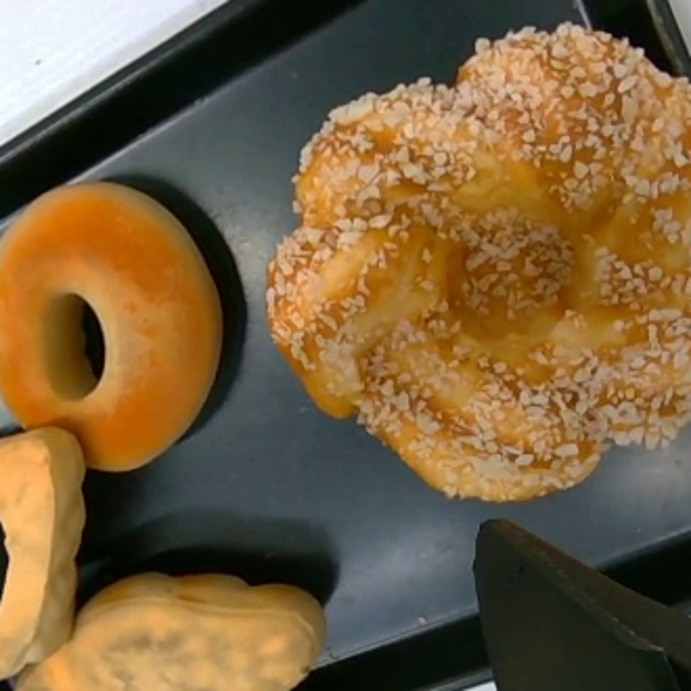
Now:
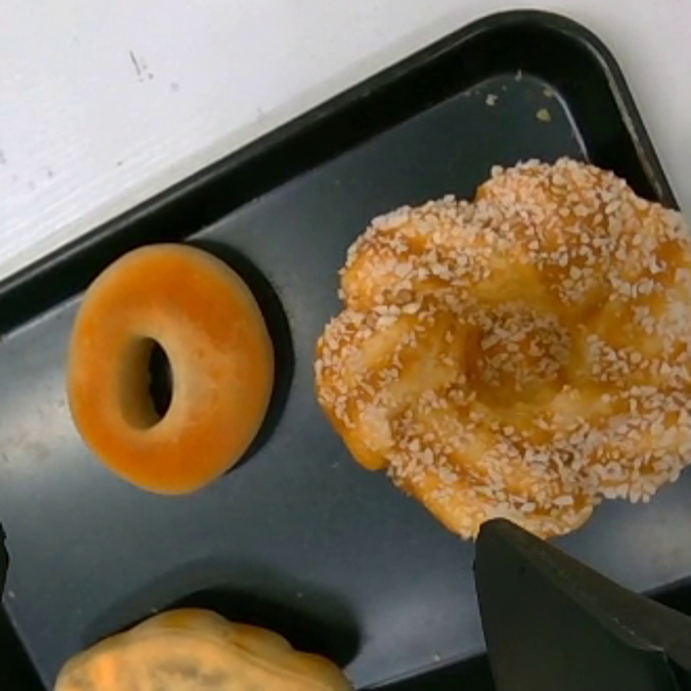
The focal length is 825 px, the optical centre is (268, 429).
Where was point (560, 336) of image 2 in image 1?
[560, 250]
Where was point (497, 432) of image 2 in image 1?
[486, 370]
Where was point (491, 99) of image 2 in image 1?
out of view
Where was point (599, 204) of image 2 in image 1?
[611, 80]
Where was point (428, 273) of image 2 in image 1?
[399, 176]
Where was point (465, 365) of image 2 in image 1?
[447, 289]
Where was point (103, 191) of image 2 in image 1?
[21, 97]
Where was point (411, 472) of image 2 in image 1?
[384, 420]
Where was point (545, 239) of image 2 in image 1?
[543, 128]
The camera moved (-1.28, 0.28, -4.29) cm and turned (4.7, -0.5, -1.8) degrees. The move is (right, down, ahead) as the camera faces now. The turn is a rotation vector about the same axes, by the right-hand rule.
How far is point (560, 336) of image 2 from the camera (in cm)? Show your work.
Match in image 1: (560, 250)
Lens distortion: small
Without the rotation = (560, 250) rotated by (-4.7, 0.5, 1.8) degrees = (568, 329)
Parallax in x = 568 - 560 = 8 px, too small to triangulate
Depth by eye: about 26.8 cm
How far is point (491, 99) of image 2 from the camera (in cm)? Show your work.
Match in image 1: out of view, so can't triangulate
Depth by eye: about 30.2 cm
